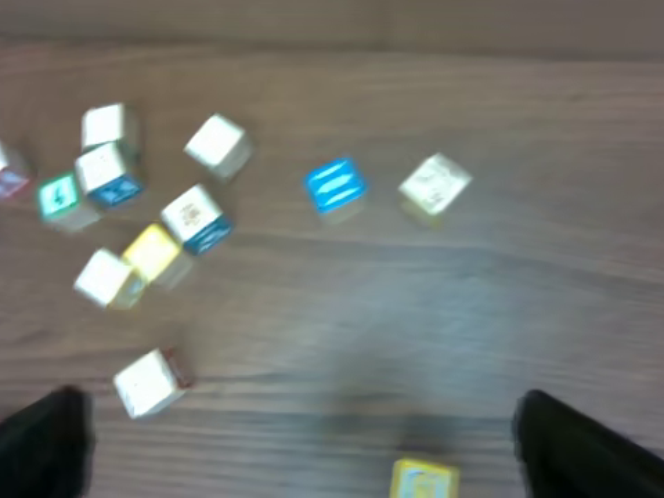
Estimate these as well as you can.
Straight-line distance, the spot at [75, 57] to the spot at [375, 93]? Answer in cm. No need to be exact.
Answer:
27
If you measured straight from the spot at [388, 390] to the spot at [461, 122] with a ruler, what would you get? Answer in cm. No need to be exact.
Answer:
19
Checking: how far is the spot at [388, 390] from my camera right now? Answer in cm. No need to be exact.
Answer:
29
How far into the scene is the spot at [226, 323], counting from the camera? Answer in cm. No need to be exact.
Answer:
31
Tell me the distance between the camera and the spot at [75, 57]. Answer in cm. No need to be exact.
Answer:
39
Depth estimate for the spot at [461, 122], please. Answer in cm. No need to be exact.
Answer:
33
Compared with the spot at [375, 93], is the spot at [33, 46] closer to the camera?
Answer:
nope
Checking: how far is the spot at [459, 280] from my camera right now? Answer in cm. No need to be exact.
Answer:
30
